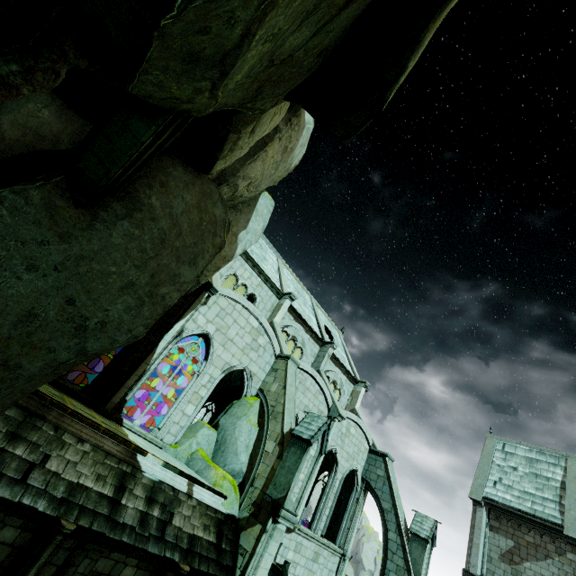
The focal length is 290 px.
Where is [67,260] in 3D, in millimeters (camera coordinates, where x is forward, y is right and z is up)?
(4473, -3431, 426)

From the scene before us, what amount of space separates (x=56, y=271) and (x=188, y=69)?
12.1 ft

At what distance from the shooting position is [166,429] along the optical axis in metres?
11.9

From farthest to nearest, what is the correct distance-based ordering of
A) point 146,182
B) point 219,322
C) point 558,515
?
point 558,515, point 219,322, point 146,182

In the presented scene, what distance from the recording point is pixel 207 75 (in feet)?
8.63

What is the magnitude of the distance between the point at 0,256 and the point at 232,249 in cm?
673

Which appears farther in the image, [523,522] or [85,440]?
[523,522]

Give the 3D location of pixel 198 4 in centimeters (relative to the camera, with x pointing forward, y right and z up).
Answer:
(171, -53, 169)

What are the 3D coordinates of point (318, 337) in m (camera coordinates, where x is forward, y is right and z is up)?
(23.66, 2.48, -4.10)

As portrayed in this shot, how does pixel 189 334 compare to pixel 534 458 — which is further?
pixel 534 458

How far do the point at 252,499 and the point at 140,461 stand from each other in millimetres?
4574

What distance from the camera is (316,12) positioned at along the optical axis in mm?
2596

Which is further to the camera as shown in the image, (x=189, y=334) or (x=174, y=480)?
(x=189, y=334)

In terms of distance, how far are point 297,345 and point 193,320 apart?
1065cm

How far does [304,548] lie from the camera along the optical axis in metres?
16.1

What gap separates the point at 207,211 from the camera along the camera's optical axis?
6773 millimetres

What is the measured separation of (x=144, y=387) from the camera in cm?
2616

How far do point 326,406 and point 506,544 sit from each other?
13.8 m

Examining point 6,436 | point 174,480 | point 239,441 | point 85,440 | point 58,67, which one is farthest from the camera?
point 239,441

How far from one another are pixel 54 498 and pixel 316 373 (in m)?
13.6

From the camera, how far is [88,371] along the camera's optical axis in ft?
225

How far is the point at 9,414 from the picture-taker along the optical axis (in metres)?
6.76

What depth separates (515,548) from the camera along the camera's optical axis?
57.5 feet
